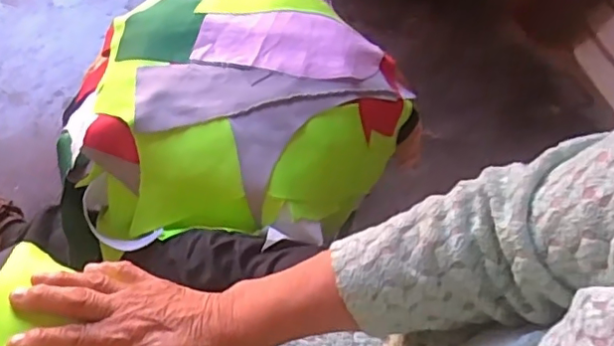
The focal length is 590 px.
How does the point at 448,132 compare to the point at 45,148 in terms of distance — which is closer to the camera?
the point at 45,148

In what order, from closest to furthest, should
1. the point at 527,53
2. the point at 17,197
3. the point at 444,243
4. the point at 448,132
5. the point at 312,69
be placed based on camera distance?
the point at 444,243 < the point at 312,69 < the point at 17,197 < the point at 448,132 < the point at 527,53

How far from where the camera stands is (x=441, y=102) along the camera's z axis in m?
1.223

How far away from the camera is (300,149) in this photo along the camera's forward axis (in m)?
0.641

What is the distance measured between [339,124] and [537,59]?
83.4 centimetres

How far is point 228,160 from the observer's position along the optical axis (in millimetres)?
636

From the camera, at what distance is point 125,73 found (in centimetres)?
68.1

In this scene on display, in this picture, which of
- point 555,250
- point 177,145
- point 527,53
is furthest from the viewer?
point 527,53

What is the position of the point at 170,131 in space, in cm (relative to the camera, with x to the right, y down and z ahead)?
(-15.2, -4.6, 63.7)

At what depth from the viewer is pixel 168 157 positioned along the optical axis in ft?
2.081

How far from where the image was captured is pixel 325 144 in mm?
660

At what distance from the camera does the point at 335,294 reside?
0.433 m

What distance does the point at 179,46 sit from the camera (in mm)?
727

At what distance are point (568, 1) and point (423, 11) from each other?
279 mm

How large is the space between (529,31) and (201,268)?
1004mm

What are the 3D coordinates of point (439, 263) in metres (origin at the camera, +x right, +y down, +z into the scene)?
(0.087, 0.060, 0.421)

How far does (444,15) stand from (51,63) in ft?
2.796

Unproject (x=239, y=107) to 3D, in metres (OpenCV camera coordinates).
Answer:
(-0.078, -0.075, 0.666)

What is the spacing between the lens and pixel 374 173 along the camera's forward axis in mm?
704

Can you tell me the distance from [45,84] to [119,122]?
1.821ft

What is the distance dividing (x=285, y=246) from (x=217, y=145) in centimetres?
13.1

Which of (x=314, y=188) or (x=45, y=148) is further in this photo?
(x=45, y=148)
